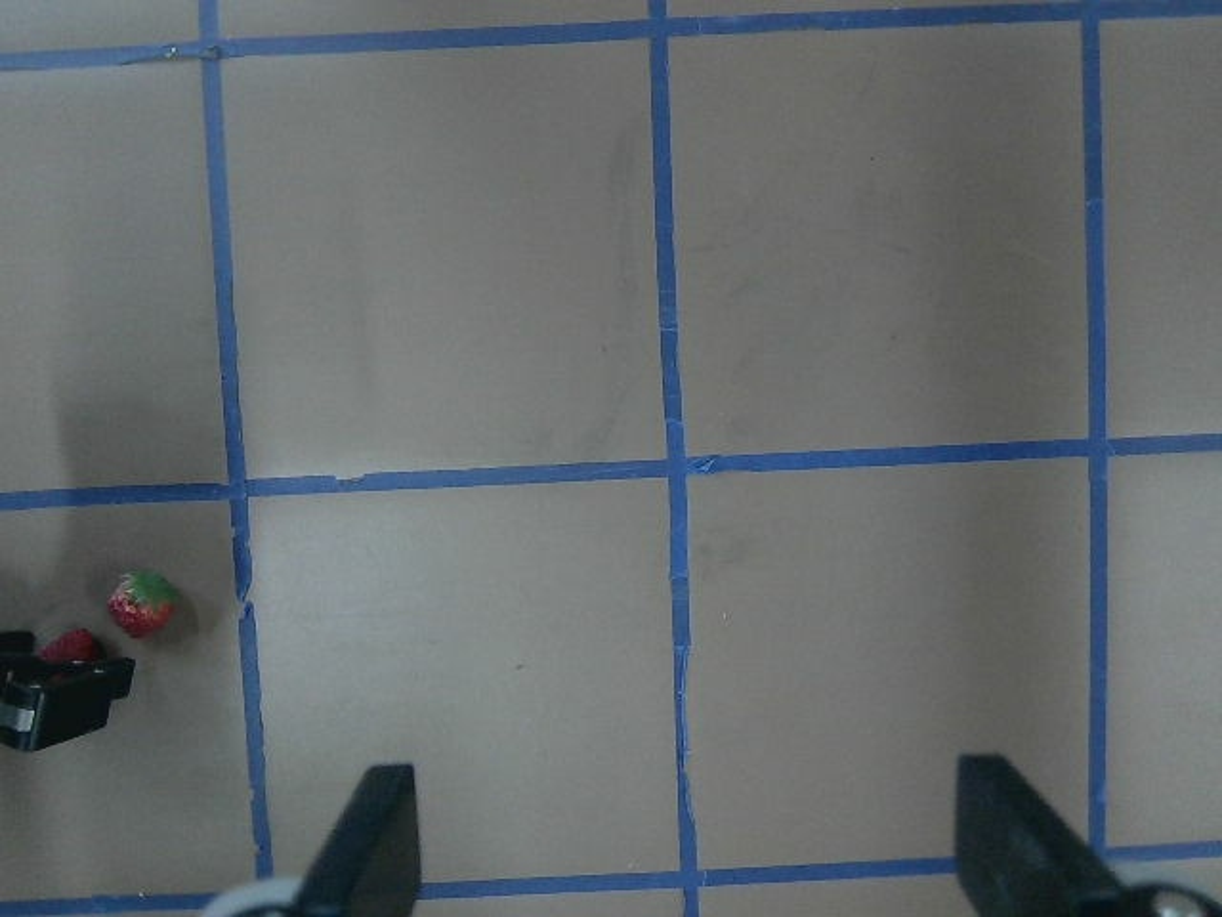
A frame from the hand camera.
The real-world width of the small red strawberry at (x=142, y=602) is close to 2.9 cm.
